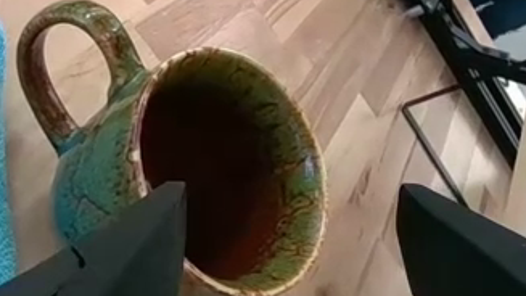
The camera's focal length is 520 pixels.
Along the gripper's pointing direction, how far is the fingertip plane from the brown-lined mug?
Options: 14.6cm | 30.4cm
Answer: 14.6cm
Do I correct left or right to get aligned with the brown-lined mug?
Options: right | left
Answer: left
